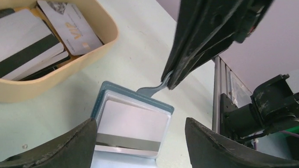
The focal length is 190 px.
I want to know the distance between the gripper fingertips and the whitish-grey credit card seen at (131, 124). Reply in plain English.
approx 5.8 cm
